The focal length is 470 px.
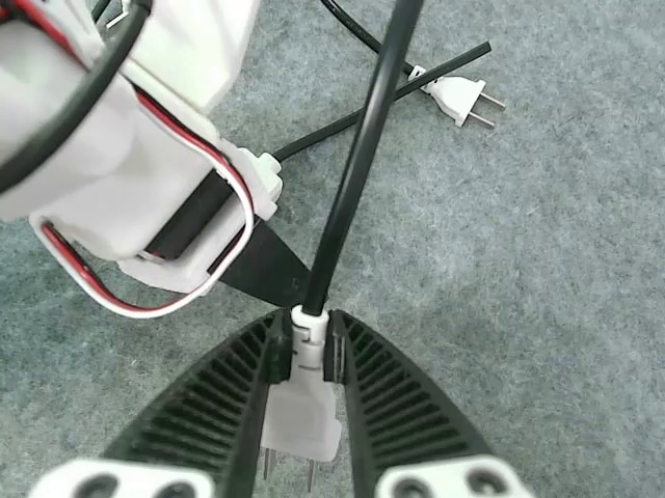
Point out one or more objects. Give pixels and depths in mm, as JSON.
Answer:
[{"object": "white two-prong plug", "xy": [301, 415], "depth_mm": 141}]

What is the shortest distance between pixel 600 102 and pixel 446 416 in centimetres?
25.2

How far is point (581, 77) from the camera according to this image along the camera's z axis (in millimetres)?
273

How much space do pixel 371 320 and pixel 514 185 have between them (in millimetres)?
108

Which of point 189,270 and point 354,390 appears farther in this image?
point 189,270

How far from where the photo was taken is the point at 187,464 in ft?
0.26

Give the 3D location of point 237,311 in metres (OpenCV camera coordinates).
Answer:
(-0.043, 0.032, 0.224)

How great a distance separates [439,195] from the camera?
9.77 inches

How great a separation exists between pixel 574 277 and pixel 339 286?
0.12m

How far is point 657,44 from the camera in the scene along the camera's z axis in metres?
0.28

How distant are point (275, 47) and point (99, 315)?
6.38 inches

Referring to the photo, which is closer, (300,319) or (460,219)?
(300,319)

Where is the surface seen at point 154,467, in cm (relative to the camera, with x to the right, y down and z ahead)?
(-2.8, 3.6, 7.6)

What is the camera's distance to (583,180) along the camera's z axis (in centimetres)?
26.0

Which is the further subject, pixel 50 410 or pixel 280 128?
pixel 280 128

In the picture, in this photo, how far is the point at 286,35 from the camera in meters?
0.26

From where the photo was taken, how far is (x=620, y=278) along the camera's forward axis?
0.25 m

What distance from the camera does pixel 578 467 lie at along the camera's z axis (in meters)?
0.23
